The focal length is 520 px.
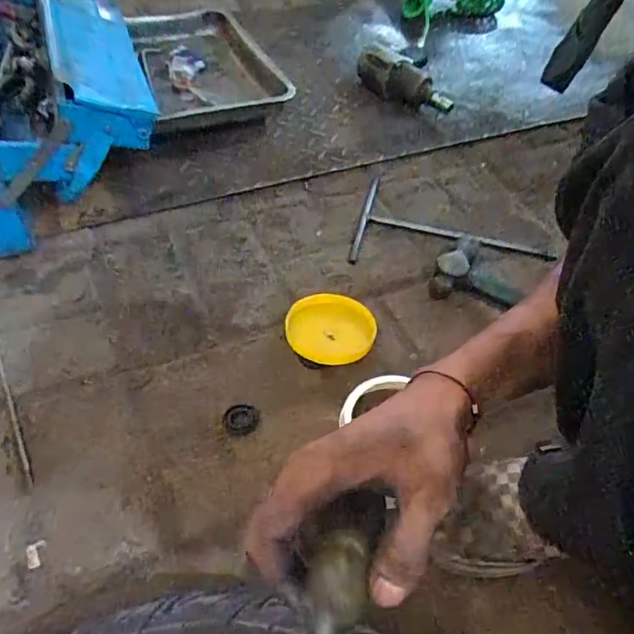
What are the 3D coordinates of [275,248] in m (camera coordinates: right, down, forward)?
(-0.056, -0.094, 0.718)

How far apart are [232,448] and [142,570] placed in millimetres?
134

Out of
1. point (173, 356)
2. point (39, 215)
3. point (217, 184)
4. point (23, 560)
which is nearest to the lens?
point (23, 560)

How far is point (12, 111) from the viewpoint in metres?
0.677

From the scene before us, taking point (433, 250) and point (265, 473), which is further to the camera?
point (433, 250)

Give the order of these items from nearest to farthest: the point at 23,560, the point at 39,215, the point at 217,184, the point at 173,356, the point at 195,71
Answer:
the point at 23,560, the point at 173,356, the point at 39,215, the point at 217,184, the point at 195,71

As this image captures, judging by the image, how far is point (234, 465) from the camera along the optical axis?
1.702 feet

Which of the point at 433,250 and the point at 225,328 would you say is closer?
the point at 225,328

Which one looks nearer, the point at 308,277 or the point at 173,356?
the point at 173,356

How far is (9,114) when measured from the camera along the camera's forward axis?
673 mm

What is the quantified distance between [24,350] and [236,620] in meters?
0.406

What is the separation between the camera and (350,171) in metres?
0.830

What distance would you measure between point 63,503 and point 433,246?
54.7 centimetres

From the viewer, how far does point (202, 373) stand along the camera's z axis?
0.584 meters

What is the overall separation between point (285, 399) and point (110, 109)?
377 mm

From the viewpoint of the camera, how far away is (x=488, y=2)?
127.8 cm

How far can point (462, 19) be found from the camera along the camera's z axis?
1.225 meters

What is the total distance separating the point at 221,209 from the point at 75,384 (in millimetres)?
323

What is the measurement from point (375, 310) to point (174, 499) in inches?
12.97

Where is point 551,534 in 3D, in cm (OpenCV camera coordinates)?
(20.8, 19.3, 45.1)

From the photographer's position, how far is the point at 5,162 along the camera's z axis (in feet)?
1.940

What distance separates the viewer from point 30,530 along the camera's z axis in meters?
0.473

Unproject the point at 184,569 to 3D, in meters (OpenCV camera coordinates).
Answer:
(-0.117, 0.225, 0.460)
